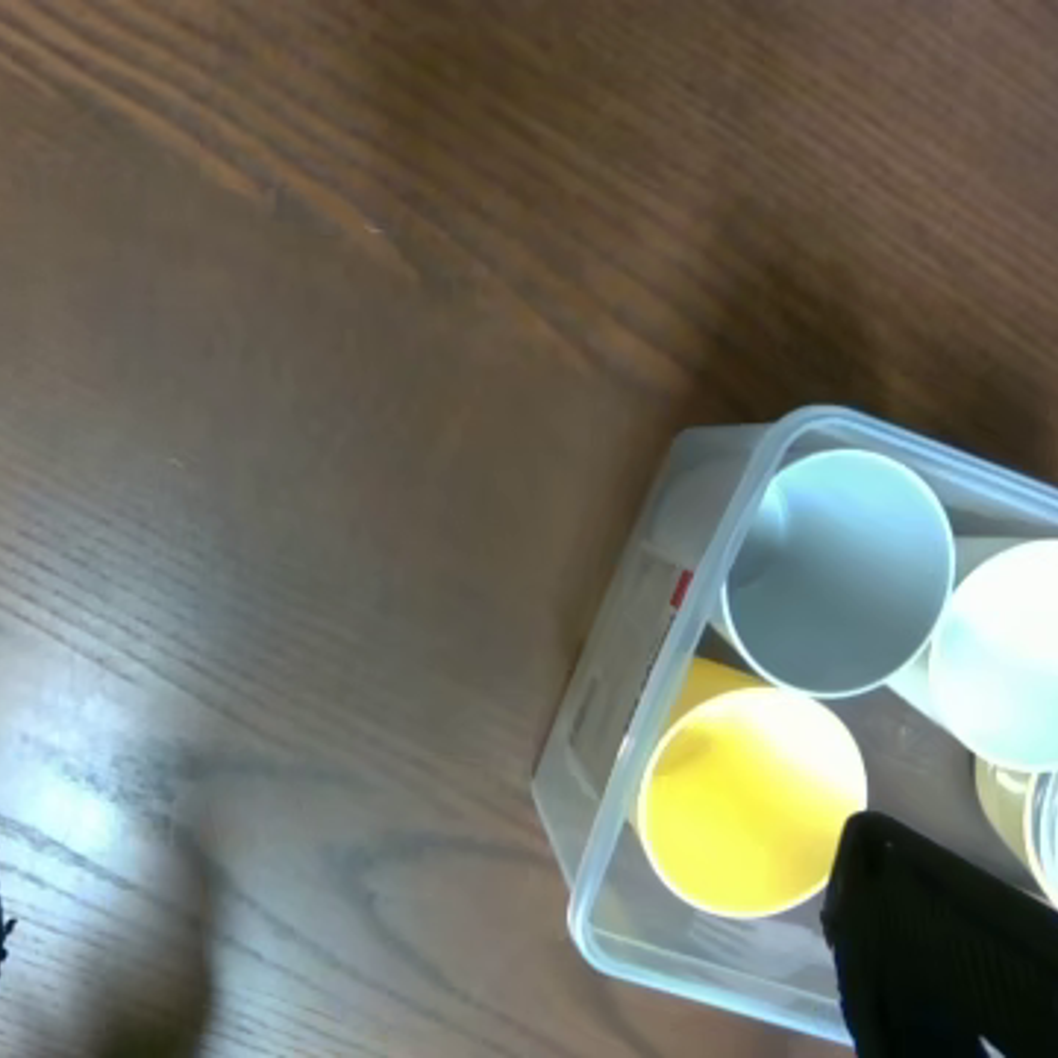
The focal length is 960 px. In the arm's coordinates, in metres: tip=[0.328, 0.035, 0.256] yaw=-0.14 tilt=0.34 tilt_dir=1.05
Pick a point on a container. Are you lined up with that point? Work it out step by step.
Container: at (750, 965)
Going straight down, the gripper lands at: (300, 520)
Gap right in the image ≈ 0.153 m
Gap up in the image ≈ -0.149 m
Image right, in the arm's axes = (cos(yaw), sin(yaw)) = (cos(-0.14), sin(-0.14)) = (0.990, -0.140)
Image up, in the arm's axes = (-sin(yaw), cos(yaw)) = (0.140, 0.990)
Move = gap right · image right + gap up · image up = 0.153 · (0.990, -0.140) + (-0.149) · (0.140, 0.990) = (0.131, -0.169) m
Target = tip + move = (0.328, 0.035) + (0.131, -0.169) = (0.459, -0.134) m
Length of the move = √(0.131² + (-0.169)²) = 0.214 m
Lined up (within 0.02 m)? 0.214 ≥ 0.02, so no
